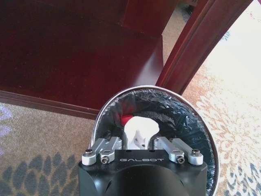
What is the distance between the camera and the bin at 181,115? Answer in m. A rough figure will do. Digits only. 0.32
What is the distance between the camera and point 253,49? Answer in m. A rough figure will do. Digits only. 1.03
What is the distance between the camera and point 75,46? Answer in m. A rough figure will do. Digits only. 0.58
